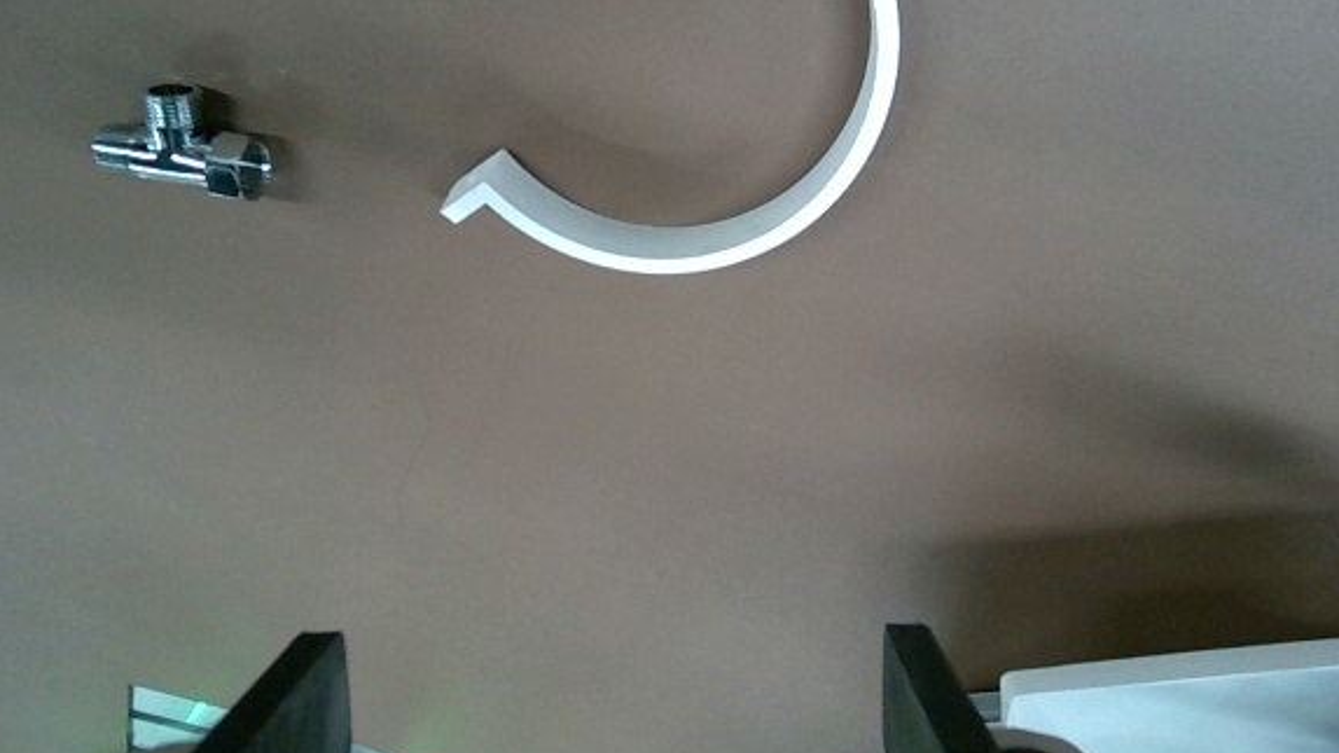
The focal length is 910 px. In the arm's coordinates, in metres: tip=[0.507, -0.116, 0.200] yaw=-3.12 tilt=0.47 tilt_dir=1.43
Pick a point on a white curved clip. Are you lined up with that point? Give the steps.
White curved clip: at (606, 242)
Where the gripper would land: (690, 181)
Error right in the picture ≈ -0.031 m
Error up in the picture ≈ -0.019 m
Picture right, in the arm's axes = (cos(yaw), sin(yaw)) = (cos(-3.12), sin(-3.12)) = (-1.000, -0.022)
Picture up, in the arm's axes = (-sin(yaw), cos(yaw)) = (0.022, -1.000)
Move = error right · picture right + error up · picture up = -0.031 · (-1.000, -0.022) + (-0.019) · (0.022, -1.000) = (0.031, 0.020) m
Target = tip + move = (0.507, -0.116) + (0.031, 0.020) = (0.538, -0.096) m
Length of the move = √(0.031² + 0.020²) = 0.037 m
Lined up (within 0.02 m)? 0.037 ≥ 0.02, so no
